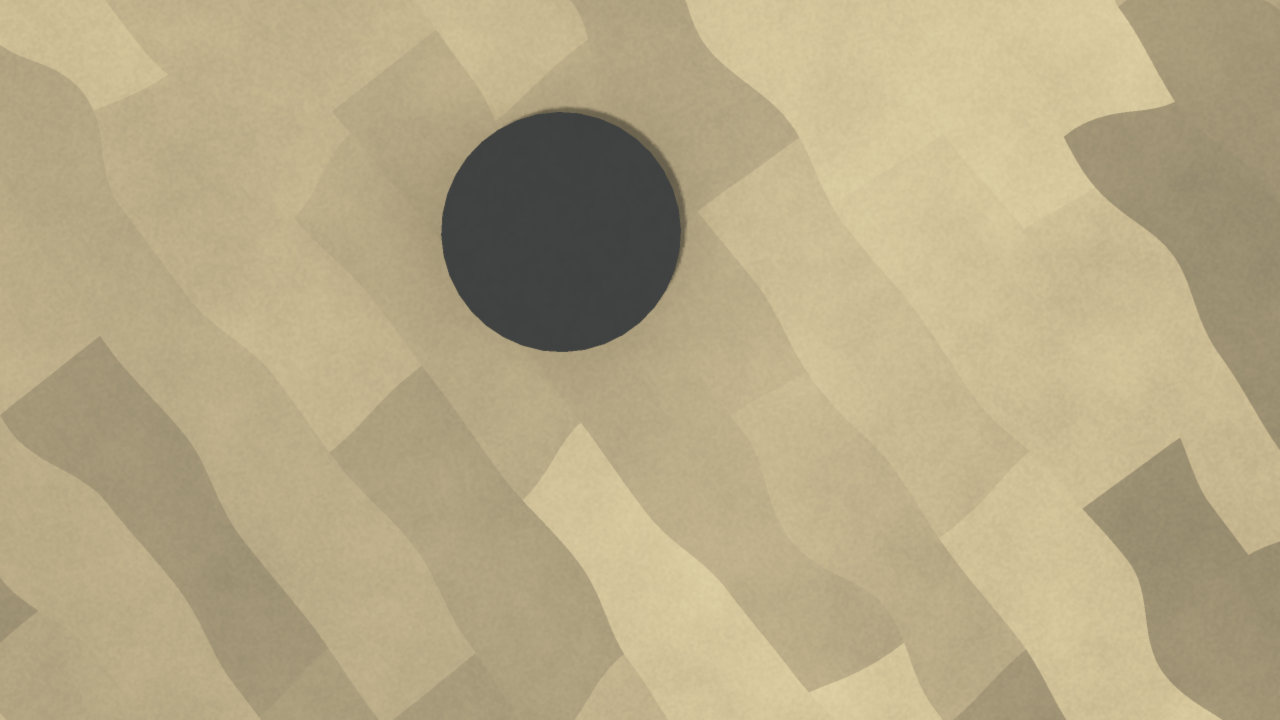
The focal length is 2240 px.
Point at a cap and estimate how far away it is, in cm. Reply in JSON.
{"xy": [561, 232], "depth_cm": 36.2}
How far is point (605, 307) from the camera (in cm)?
36.2
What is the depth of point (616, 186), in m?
0.361
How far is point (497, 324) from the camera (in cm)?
36.3
